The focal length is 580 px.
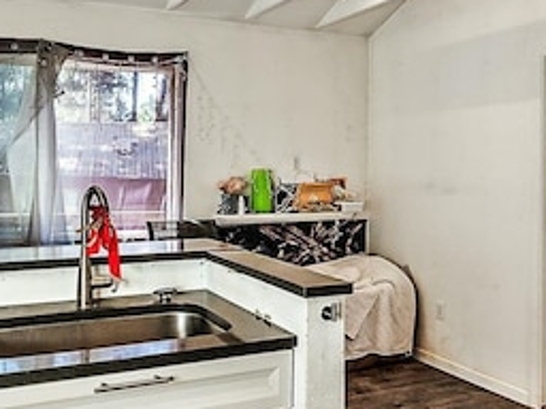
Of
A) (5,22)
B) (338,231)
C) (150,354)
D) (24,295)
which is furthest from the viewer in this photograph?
(338,231)

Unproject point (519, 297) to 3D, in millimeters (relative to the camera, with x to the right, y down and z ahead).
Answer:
(1435, 557, 3714)

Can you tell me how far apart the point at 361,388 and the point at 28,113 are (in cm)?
276

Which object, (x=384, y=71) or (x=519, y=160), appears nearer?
(x=519, y=160)

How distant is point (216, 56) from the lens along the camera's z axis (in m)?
4.29

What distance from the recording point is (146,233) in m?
4.01

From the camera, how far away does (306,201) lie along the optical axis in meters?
4.55

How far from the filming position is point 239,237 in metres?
4.27

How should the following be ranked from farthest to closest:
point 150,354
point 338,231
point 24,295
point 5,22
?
point 338,231, point 5,22, point 24,295, point 150,354

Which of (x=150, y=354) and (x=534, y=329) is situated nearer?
(x=150, y=354)

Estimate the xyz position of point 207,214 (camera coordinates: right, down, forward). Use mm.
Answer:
(-513, 72, 4279)

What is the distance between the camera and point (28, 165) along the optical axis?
11.6 ft

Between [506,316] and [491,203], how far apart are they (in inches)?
27.7

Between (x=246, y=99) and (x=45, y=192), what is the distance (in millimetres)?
1664

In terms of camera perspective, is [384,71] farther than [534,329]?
Yes

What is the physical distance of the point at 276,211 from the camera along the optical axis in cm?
446

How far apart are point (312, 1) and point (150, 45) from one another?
1218 mm

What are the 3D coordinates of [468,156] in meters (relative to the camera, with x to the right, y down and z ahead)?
(1.25, -0.32, 4.06)

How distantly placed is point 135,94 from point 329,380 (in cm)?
293

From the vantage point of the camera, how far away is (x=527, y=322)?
366cm

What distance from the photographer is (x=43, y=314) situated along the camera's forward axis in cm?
178

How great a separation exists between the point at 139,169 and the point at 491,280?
2.43 meters

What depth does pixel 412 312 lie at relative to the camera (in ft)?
14.3
